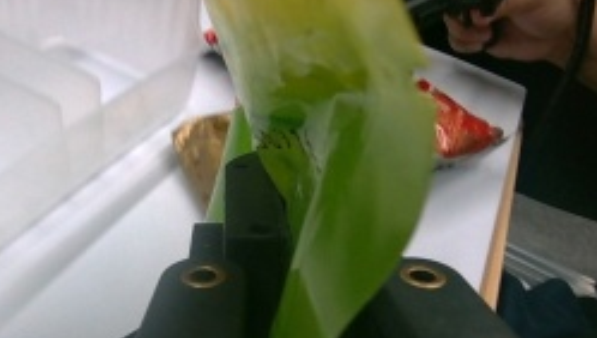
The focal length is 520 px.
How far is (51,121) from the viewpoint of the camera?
244mm

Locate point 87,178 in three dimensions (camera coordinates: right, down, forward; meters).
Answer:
(-0.119, 0.005, 0.283)

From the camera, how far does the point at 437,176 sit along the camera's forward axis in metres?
0.389

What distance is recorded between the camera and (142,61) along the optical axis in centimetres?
38.2

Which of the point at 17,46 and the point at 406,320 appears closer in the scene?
the point at 406,320

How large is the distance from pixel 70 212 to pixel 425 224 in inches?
8.58

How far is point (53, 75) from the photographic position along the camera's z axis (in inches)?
10.55

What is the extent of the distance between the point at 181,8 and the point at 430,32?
1.035 feet

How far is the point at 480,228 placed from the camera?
351 mm

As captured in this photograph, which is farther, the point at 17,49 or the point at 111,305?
the point at 17,49

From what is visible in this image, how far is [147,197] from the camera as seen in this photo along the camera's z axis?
0.295 m

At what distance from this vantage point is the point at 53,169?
0.808 feet

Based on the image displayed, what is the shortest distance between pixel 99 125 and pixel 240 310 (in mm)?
224

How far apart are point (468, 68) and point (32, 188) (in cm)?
45.8

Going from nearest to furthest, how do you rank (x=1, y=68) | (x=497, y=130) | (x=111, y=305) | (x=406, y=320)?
(x=406, y=320), (x=111, y=305), (x=1, y=68), (x=497, y=130)

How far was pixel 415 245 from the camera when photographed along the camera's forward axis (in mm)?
325

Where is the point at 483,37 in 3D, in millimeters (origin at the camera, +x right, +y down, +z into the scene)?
(161, -115, 487)

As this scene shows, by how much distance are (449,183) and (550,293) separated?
13.0 centimetres

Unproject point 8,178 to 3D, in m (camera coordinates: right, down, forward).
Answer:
(-0.128, 0.004, 0.217)

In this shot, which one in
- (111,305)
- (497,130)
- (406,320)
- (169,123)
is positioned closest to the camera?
(406,320)

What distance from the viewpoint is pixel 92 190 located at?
287mm

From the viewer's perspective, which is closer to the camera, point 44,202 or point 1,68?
point 44,202
